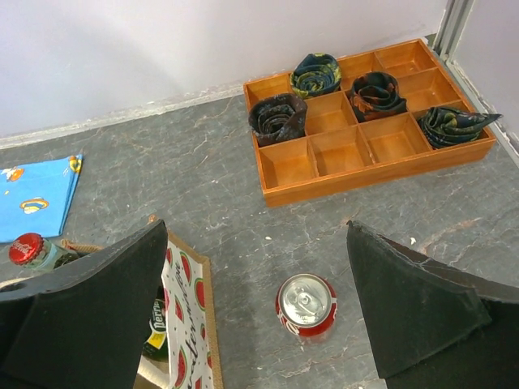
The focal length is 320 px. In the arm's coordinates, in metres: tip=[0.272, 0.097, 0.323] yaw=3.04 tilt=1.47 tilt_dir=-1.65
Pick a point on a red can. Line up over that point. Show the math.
Red can: at (306, 306)
Where the gripper would land: (299, 319)
Error right in the picture: about 0.009 m
Error up in the picture: about 0.012 m
Picture right, in the arm's axes = (cos(yaw), sin(yaw)) = (cos(3.04), sin(3.04)) = (-0.995, 0.101)
Picture up, in the arm's axes = (-sin(yaw), cos(yaw)) = (-0.101, -0.995)
Move = error right * picture right + error up * picture up = 0.009 * (-0.995, 0.101) + 0.012 * (-0.101, -0.995) = (-0.010, -0.011) m
Goal = tip + move = (0.272, 0.097) + (-0.010, -0.011) = (0.262, 0.086) m
Distance to move = sqrt((-0.010)^2 + (-0.011)^2) = 0.015 m
Lined up before the move (within 0.02 m)? 0.015 < 0.02, so yes
